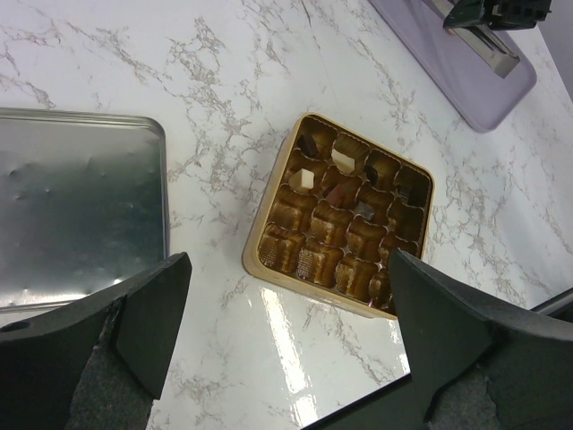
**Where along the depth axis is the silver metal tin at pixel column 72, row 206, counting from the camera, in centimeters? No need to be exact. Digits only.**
33

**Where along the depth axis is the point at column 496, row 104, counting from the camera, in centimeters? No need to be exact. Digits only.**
57

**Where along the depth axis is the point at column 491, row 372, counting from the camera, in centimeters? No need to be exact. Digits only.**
7

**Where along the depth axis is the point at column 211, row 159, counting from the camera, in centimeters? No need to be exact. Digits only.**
39

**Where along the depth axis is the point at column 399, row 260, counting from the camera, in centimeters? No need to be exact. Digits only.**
13

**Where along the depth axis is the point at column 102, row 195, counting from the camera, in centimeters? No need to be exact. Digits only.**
34

